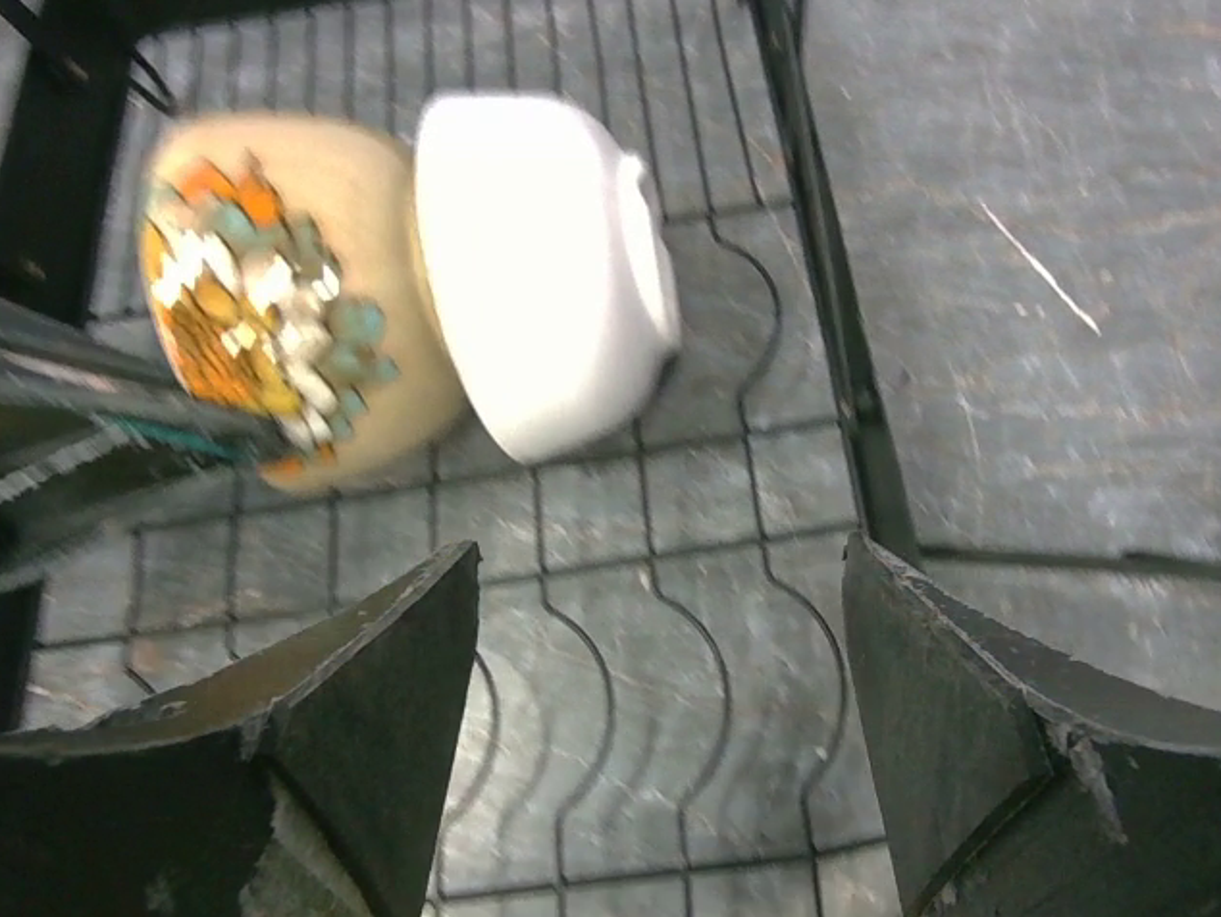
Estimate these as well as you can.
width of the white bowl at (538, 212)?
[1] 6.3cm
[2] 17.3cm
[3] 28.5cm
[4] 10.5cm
[1] 6.3cm
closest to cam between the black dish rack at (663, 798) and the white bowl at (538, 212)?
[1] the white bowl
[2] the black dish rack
[1] the white bowl
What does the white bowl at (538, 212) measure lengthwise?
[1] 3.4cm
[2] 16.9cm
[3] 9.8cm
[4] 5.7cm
[3] 9.8cm
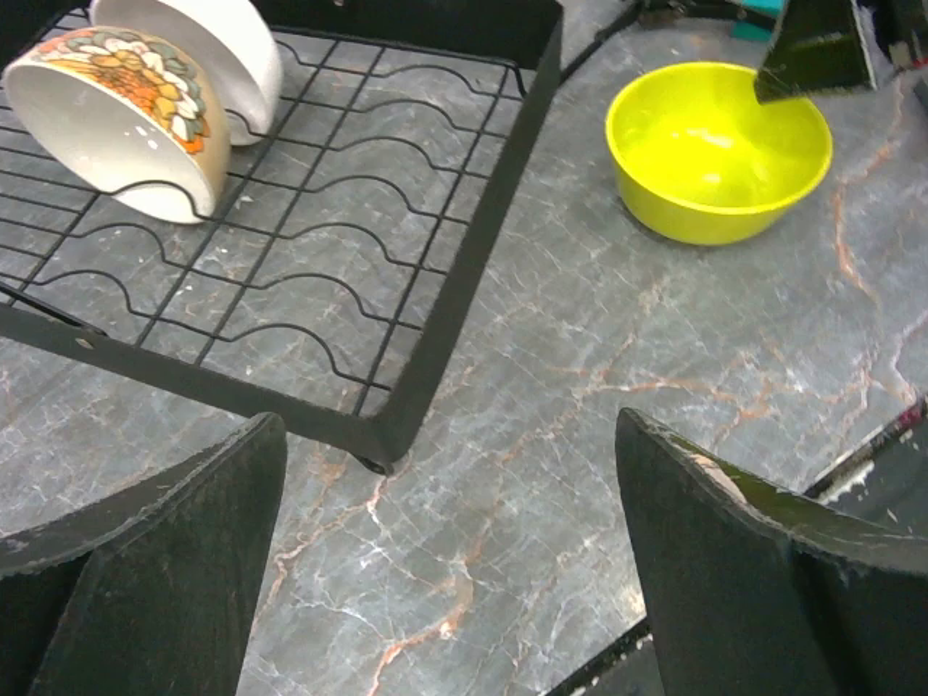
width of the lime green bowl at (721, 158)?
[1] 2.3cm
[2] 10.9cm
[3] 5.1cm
[2] 10.9cm
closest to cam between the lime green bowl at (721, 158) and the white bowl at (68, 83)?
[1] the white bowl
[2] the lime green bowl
[1] the white bowl
